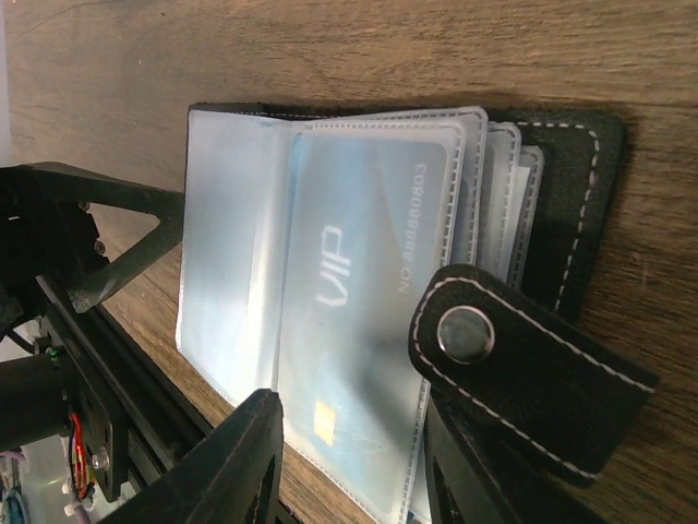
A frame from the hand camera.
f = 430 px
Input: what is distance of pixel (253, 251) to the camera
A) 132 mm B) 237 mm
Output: A
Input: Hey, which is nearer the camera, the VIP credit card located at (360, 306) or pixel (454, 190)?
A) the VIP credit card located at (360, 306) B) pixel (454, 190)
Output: B
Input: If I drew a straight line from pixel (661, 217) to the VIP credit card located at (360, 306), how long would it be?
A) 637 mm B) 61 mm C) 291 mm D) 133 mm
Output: B
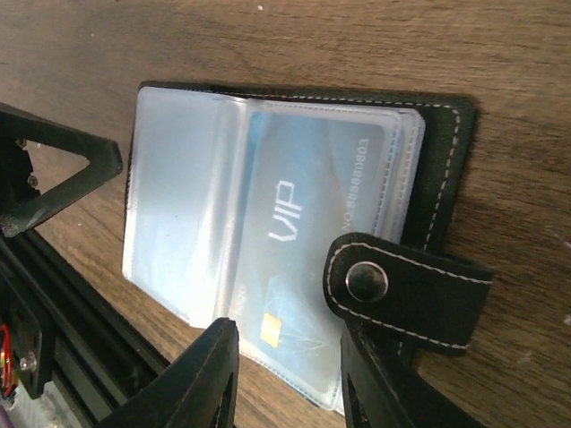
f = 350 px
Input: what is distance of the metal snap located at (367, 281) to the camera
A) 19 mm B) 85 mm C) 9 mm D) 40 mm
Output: B
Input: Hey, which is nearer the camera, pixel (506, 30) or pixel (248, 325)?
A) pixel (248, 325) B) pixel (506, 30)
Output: B
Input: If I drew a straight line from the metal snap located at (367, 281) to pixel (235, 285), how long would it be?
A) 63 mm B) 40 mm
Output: A
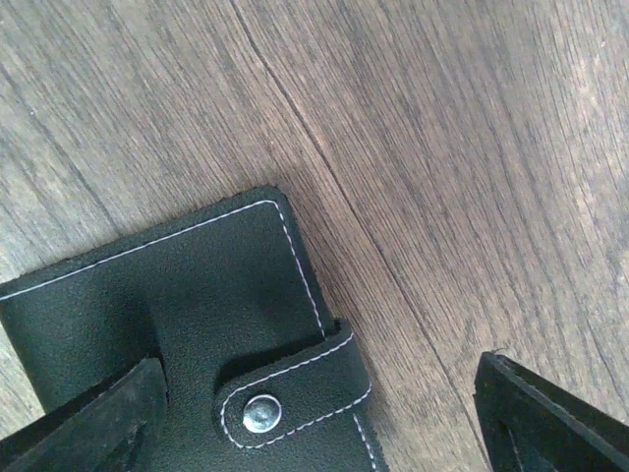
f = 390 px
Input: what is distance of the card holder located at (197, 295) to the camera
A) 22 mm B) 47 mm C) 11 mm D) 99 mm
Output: D
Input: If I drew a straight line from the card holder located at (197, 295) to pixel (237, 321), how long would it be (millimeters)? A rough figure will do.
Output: 12 mm
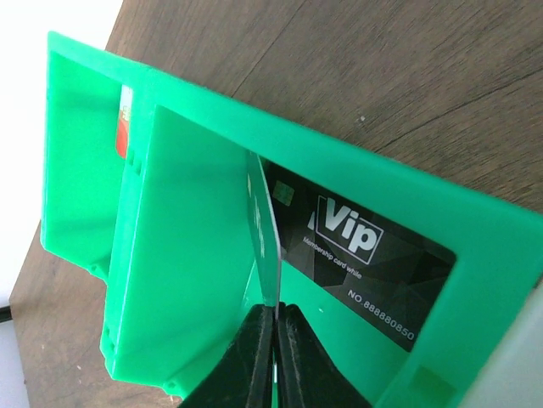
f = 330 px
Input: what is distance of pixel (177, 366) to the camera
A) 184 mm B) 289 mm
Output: A
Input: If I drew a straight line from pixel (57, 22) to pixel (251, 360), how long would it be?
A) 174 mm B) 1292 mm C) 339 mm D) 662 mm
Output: C
